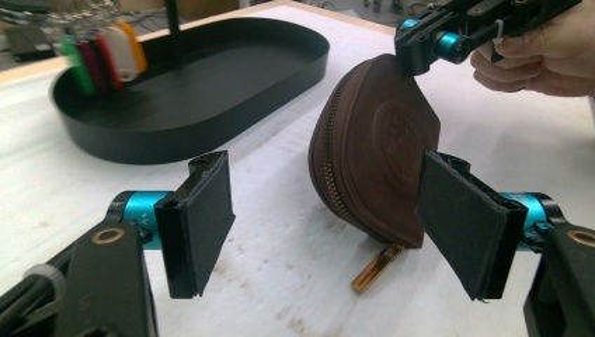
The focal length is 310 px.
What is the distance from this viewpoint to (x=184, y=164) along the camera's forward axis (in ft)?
0.746

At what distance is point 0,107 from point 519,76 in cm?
43.1

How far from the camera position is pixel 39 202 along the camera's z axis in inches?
7.45

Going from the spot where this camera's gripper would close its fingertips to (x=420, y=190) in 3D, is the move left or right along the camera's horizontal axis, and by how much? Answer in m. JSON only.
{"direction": "right", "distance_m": 0.037}

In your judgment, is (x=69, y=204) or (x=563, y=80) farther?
(x=563, y=80)

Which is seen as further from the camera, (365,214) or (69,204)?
(69,204)

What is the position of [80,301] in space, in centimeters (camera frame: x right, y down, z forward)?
(-3.5, 2.1, 4.8)

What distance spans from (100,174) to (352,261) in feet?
0.594

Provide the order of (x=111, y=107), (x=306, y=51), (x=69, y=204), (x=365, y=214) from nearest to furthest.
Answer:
(x=365, y=214)
(x=69, y=204)
(x=111, y=107)
(x=306, y=51)

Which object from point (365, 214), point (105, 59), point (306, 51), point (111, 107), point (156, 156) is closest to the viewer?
point (365, 214)

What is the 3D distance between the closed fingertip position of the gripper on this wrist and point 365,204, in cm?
5.2

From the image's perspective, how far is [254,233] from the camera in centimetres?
18.7

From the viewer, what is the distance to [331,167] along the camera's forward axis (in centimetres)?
15.5

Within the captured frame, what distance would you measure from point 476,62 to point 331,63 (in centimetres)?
18.6

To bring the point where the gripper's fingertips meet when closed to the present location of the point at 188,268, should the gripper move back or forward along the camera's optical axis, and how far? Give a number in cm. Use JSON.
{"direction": "back", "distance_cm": 4.1}

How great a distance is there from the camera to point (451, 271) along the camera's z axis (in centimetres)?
18.1

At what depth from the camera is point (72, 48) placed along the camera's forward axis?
0.231m

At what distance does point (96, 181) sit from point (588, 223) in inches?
13.91

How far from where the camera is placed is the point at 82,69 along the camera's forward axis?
0.243 m

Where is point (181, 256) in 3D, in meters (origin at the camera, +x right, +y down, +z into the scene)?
(-0.027, 0.021, 0.072)

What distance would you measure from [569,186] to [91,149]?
38.0 cm

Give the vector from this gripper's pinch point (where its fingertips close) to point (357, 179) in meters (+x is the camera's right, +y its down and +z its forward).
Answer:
(0.021, -0.002, 0.043)

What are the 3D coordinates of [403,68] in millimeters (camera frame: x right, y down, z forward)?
(67, -64, 193)

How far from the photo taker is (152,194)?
0.269 ft

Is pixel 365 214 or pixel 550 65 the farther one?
pixel 550 65

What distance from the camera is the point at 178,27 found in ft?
1.062

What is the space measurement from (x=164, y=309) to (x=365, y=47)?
429 millimetres
